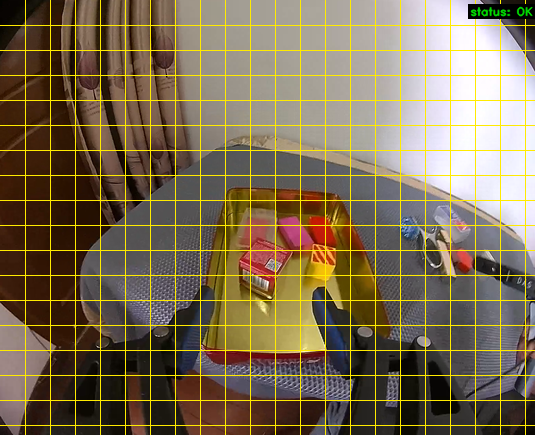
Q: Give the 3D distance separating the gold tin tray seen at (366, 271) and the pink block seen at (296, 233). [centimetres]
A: 11.4
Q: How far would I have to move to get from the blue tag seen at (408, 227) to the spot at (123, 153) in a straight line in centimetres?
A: 81.1
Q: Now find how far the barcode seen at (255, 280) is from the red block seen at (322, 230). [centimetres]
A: 13.5
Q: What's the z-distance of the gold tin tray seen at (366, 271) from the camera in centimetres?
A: 22.4
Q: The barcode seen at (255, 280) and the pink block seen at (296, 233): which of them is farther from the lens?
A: pink block
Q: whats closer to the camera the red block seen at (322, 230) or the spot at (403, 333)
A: spot at (403, 333)
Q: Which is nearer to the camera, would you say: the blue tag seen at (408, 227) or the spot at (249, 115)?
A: blue tag seen at (408, 227)
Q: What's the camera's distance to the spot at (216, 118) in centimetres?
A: 69.4
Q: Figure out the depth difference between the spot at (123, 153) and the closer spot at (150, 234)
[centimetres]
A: 25.5
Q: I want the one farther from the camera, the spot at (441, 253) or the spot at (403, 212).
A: spot at (403, 212)
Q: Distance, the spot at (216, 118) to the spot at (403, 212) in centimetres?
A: 66.5
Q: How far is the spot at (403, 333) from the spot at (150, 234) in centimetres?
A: 40.1
